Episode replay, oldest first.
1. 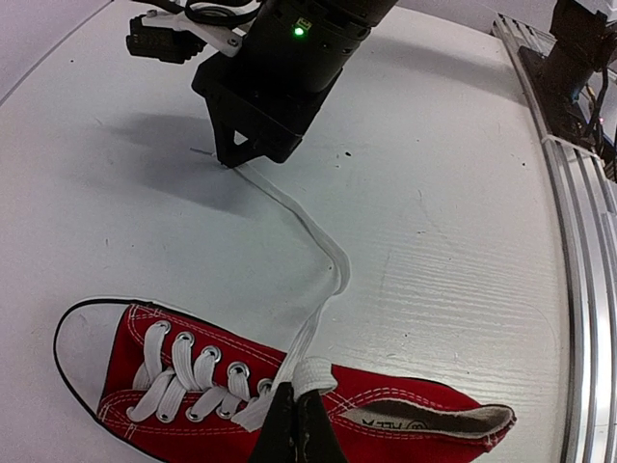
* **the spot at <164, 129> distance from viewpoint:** 27.7 cm.
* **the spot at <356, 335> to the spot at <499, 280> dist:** 12.0 cm.
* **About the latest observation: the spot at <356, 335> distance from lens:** 19.6 cm.
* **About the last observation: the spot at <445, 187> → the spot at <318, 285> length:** 13.6 cm.
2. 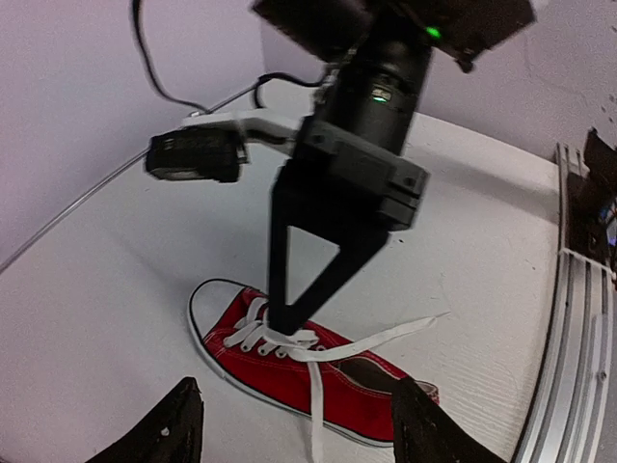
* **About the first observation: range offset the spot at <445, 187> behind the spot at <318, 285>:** 4.3 cm.
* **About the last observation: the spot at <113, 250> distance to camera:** 41.6 cm.
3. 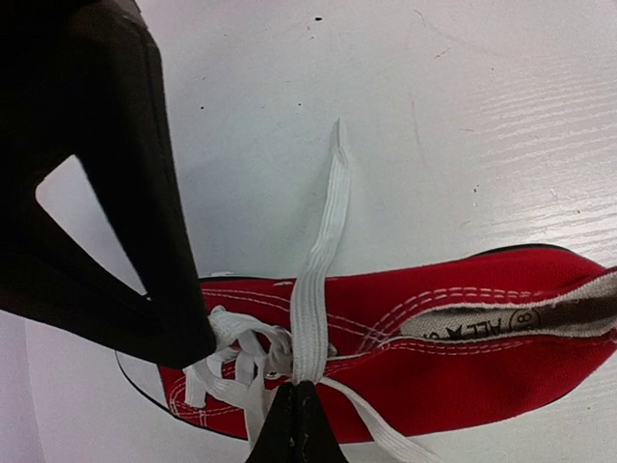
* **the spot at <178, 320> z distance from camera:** 6.8 cm.
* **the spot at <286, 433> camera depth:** 6.5 cm.
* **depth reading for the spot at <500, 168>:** 13.1 cm.
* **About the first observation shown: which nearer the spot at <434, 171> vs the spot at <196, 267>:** The spot at <196, 267>.
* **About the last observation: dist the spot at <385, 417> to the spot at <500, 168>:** 11.8 cm.
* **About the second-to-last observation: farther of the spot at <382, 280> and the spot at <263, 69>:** The spot at <263, 69>.
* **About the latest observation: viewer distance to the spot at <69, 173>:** 32.1 cm.
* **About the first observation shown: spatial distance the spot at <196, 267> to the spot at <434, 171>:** 20.6 cm.
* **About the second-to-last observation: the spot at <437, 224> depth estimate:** 40.9 cm.
